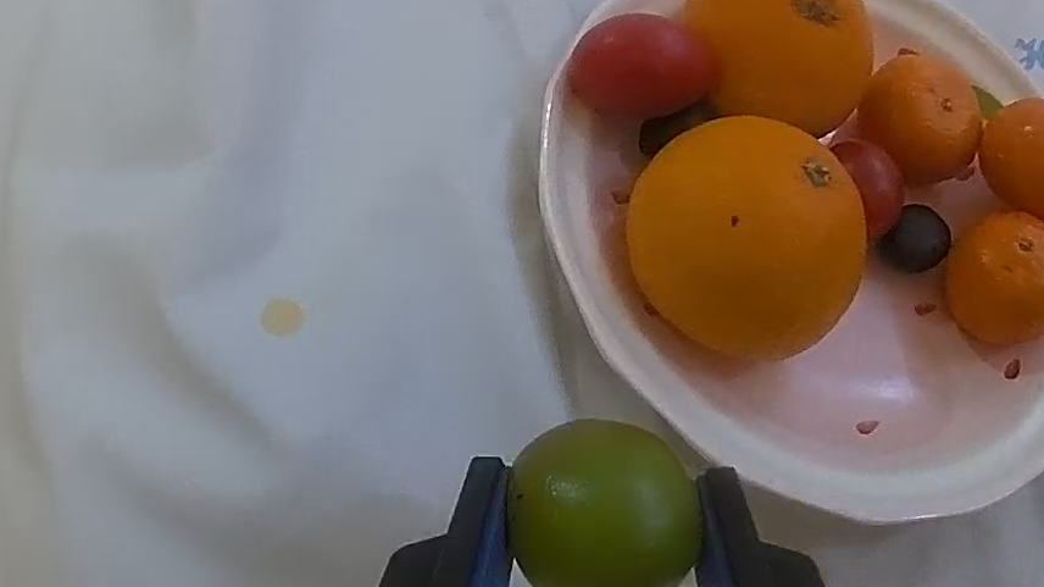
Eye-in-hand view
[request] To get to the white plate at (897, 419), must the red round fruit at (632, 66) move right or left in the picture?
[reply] right
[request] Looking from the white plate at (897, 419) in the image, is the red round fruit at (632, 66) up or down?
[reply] up
